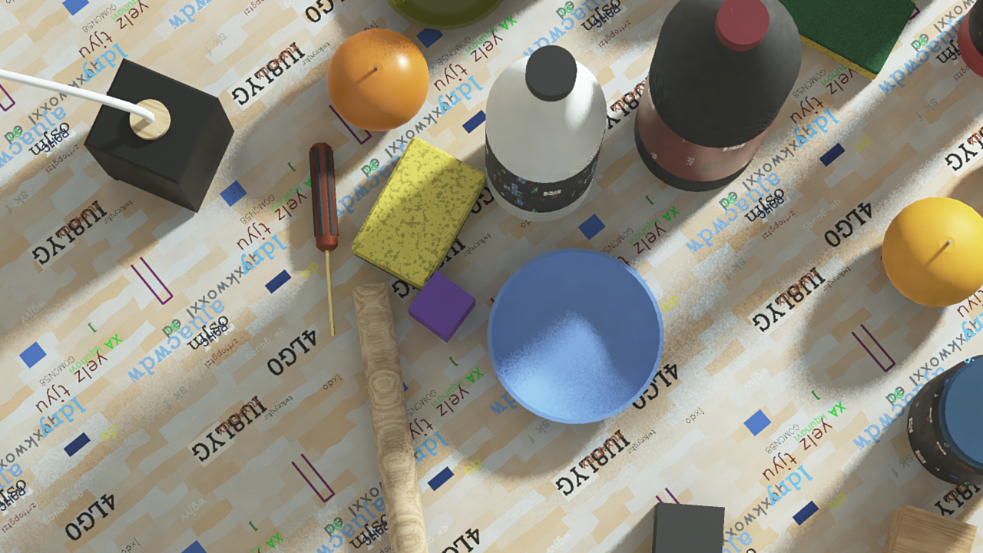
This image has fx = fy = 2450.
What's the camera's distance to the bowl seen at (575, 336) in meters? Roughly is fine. 1.7 metres
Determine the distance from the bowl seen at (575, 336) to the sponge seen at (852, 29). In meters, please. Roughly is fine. 0.3 metres
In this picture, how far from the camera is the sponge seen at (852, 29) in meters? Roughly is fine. 1.7 metres
